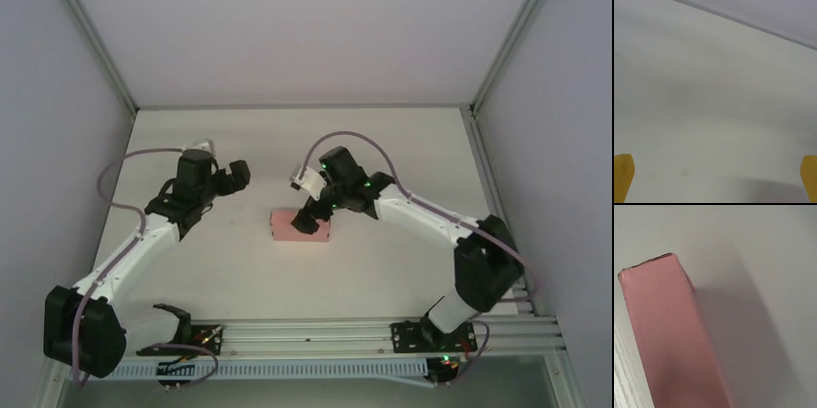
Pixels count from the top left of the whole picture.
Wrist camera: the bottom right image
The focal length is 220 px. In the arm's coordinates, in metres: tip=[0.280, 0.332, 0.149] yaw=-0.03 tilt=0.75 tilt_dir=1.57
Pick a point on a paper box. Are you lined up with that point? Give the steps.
Paper box: at (677, 340)
Spot straight below the gripper: (710, 363)
Error right in the picture ≈ -0.019 m
Error up in the picture ≈ 0.012 m
Picture right, in the arm's axes = (cos(yaw), sin(yaw)) = (cos(-0.03), sin(-0.03)) = (1.000, -0.030)
Picture up, in the arm's axes = (-sin(yaw), cos(yaw)) = (0.030, 1.000)
Move = error right × picture right + error up × picture up = -0.019 × (1.000, -0.030) + 0.012 × (0.030, 1.000) = (-0.019, 0.013) m
Target = tip + move = (0.280, 0.332) + (-0.019, 0.013) = (0.261, 0.345) m
Distance to move = √((-0.019)² + 0.013²) = 0.023 m
Lined up (within 0.02 m)? 0.023 ≥ 0.02, so no
